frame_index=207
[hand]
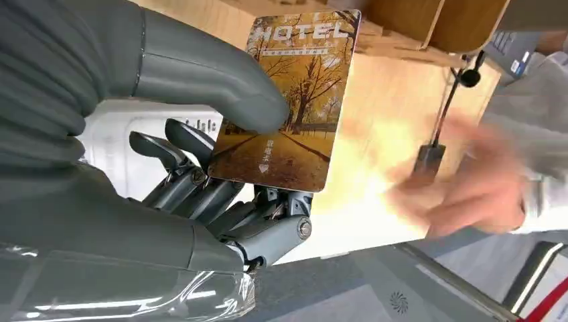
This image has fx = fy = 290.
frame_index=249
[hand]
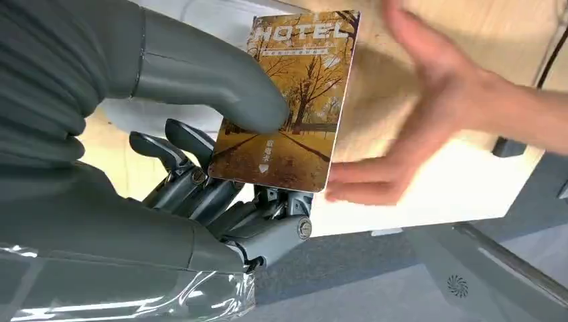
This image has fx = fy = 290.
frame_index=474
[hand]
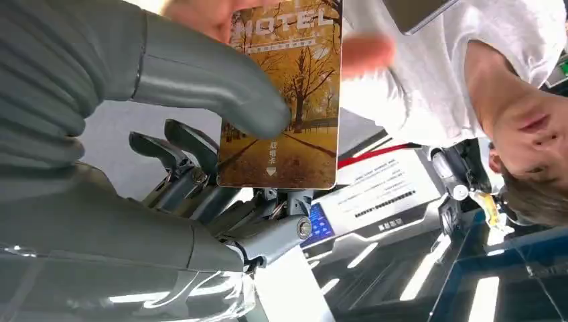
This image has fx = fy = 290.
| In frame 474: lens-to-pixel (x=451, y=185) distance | 161.7 centimeters |
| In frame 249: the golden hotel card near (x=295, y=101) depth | 12.0 centimeters |
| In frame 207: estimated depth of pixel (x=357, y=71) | 28.0 centimeters |
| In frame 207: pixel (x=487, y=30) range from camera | 15.5 centimeters |
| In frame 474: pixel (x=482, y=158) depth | 156.4 centimeters |
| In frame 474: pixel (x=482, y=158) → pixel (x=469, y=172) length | 10.4 centimeters |
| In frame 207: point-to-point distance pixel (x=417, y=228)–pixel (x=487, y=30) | 44.8 centimeters |
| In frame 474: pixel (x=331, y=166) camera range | 11.2 centimeters |
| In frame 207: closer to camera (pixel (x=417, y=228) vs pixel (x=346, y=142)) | pixel (x=346, y=142) |
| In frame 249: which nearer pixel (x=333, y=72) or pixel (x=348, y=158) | pixel (x=333, y=72) |
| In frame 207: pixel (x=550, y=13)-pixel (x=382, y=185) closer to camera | pixel (x=550, y=13) |
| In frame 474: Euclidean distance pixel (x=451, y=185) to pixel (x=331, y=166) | 176.9 centimeters |
